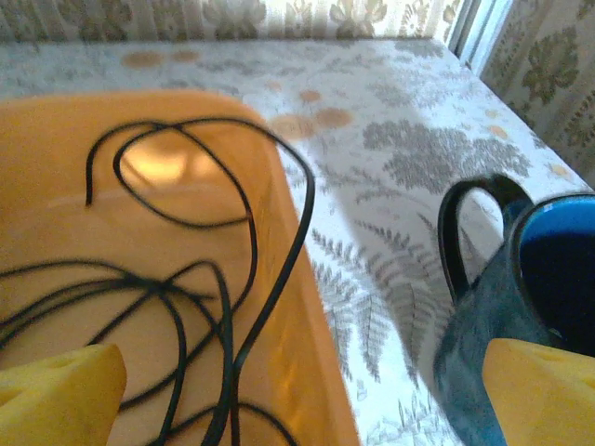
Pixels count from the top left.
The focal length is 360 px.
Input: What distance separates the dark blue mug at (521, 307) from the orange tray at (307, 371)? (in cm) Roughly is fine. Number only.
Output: 7
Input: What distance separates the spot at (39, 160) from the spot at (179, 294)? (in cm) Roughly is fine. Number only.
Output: 11
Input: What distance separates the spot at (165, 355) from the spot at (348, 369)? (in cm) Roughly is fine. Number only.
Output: 8
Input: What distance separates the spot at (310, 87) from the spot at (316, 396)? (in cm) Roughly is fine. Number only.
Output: 29
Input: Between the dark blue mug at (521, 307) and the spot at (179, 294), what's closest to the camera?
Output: dark blue mug at (521, 307)
